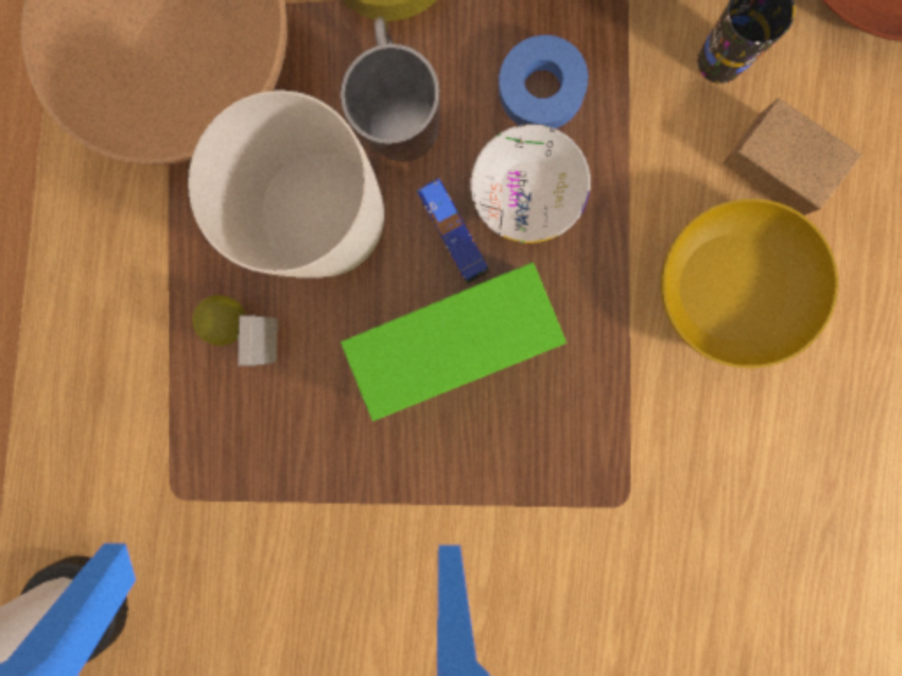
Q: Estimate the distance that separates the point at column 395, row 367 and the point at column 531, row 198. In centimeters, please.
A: 18 cm
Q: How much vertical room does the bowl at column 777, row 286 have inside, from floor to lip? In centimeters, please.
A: 3 cm
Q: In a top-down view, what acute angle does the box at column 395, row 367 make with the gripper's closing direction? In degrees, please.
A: 23°
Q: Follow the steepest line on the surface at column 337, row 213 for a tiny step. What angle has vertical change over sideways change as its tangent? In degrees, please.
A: 0°
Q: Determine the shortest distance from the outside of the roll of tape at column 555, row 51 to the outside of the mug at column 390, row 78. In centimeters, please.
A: 5 cm
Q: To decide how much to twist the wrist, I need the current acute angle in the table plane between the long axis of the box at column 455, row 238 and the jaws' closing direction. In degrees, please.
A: 61°
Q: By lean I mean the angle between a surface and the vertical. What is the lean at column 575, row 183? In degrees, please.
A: 45°
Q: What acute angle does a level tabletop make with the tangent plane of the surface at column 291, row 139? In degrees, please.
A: 84°
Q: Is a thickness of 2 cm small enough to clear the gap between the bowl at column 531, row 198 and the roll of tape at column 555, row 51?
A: no
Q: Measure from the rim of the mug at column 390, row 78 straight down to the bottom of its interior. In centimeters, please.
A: 6 cm
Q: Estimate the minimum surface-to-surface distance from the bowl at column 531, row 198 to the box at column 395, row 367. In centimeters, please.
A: 2 cm
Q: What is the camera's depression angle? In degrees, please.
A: 86°
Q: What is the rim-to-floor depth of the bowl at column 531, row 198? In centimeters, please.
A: 2 cm
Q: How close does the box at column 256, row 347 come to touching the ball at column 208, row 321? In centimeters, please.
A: 1 cm
